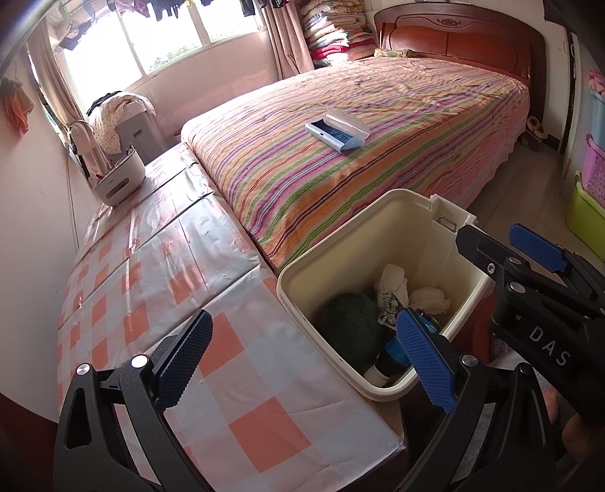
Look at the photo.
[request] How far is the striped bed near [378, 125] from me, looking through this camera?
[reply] 42.9 centimetres
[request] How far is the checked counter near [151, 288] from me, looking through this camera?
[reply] 30.2 centimetres
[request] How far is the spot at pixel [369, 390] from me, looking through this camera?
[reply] 15.0 centimetres
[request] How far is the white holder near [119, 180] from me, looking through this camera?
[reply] 57.6 centimetres
